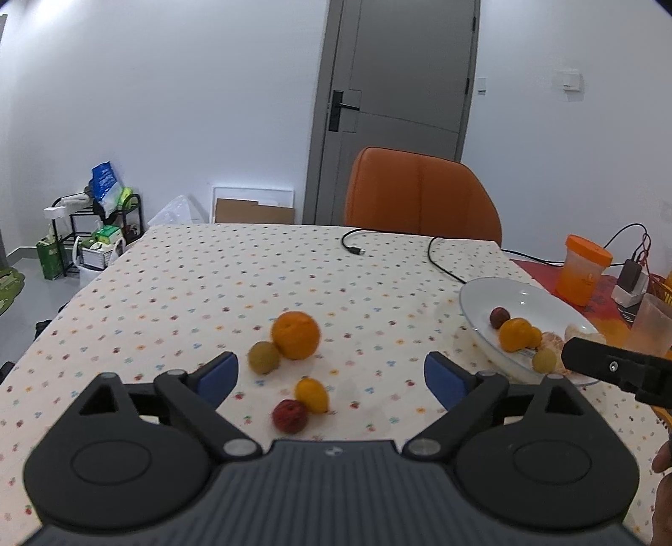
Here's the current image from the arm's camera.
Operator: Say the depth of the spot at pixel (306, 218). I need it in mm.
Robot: Around 1754 millimeters.
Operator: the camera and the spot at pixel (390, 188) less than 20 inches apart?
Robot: No.
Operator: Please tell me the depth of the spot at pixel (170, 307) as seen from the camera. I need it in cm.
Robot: Around 30.0 centimeters.
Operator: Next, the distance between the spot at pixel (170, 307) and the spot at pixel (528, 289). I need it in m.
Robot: Around 0.444 meters.
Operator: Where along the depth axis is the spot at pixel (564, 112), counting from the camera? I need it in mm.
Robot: Around 843 millimeters.
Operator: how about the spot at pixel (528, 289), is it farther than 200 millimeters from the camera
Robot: Yes.
